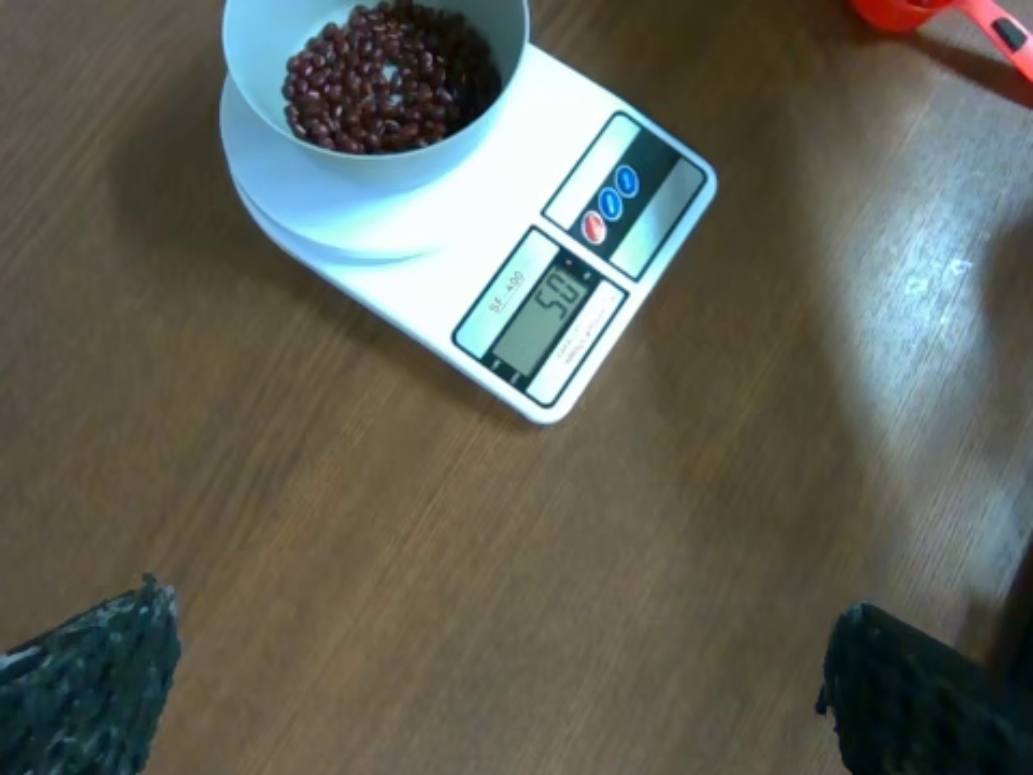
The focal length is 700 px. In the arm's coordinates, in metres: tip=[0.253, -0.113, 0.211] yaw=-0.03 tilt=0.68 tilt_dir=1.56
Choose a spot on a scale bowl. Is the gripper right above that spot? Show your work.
Scale bowl: at (265, 44)
Going straight down, the gripper lands at: (517, 577)
Offset right in the picture ≈ -0.108 m
Offset up in the picture ≈ 0.219 m
Picture right, in the arm's axes = (cos(yaw), sin(yaw)) = (cos(-0.03), sin(-0.03)) = (1.000, -0.030)
Picture up, in the arm's axes = (-sin(yaw), cos(yaw)) = (0.030, 1.000)
Move = offset right × picture right + offset up × picture up = -0.108 × (1.000, -0.030) + 0.219 × (0.030, 1.000) = (-0.101, 0.222) m
Goal = tip + move = (0.253, -0.113) + (-0.101, 0.222) = (0.152, 0.109) m
Distance to move = √((-0.101)² + 0.222²) = 0.244 m
Lined up (within 0.02 m)? 0.244 ≥ 0.02, so no
